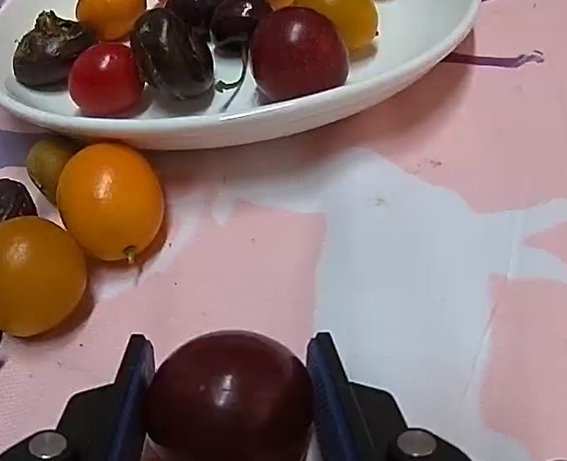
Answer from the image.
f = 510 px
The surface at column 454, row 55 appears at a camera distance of 220 mm.
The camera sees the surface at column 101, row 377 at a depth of 138 mm.
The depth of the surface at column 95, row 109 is 190 mm.
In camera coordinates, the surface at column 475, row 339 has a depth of 134 mm.
